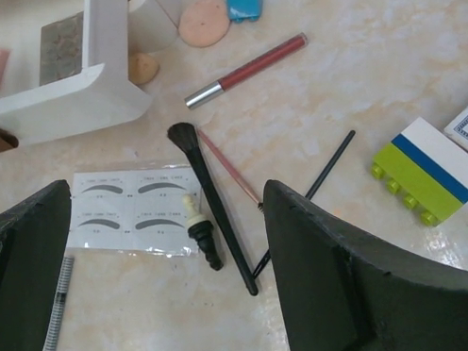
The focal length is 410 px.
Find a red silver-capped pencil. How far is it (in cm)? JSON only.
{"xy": [214, 90], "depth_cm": 41.0}
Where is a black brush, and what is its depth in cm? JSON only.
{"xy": [181, 133], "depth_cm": 40.9}
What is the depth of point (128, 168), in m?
0.43
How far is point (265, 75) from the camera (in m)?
0.40
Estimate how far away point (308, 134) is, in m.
0.37
